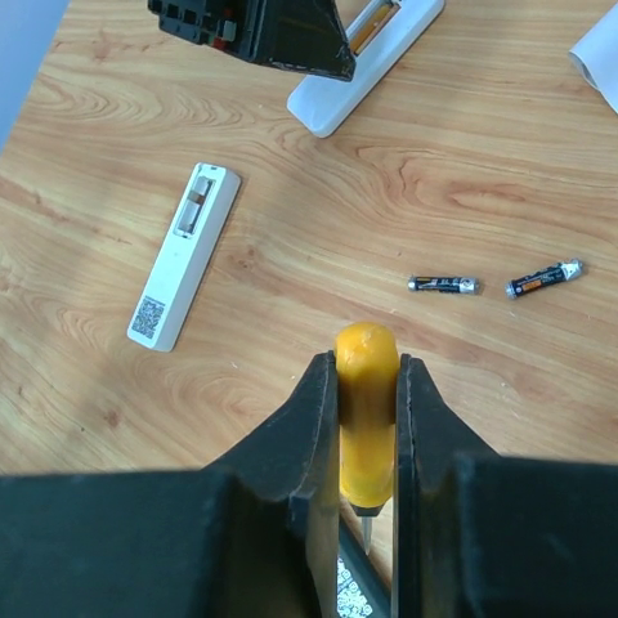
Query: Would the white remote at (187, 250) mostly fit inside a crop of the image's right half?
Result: no
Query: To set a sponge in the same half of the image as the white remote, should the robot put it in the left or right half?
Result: left
